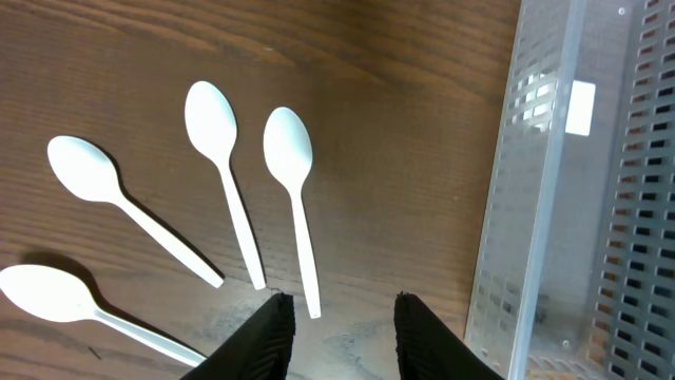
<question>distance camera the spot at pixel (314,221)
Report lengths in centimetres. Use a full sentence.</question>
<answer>The camera depth at the spot at pixel (314,221) is 27.8 cm.</answer>
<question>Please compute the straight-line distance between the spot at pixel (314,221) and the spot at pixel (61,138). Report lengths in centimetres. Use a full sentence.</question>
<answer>A string stretched from the spot at pixel (314,221) to the spot at pixel (61,138) would measure 20.5 cm.</answer>
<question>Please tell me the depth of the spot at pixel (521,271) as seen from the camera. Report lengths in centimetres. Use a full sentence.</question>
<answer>From the viewpoint of this photo, the spot at pixel (521,271) is 21.0 cm away.</answer>
